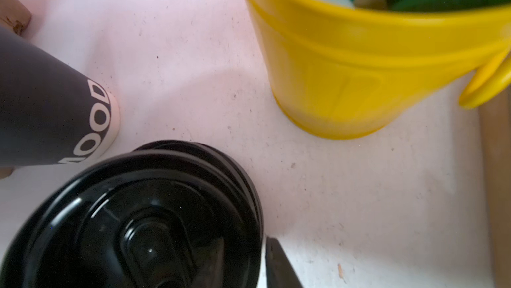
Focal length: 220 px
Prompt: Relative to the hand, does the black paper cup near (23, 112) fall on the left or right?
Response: Left.

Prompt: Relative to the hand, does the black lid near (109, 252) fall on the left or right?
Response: Left.

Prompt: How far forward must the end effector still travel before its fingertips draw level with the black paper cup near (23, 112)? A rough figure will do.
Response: 4 cm.

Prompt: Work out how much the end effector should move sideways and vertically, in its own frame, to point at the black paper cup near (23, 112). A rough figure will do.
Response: 12 cm left, 4 cm up.

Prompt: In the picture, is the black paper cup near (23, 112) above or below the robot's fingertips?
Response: Above.

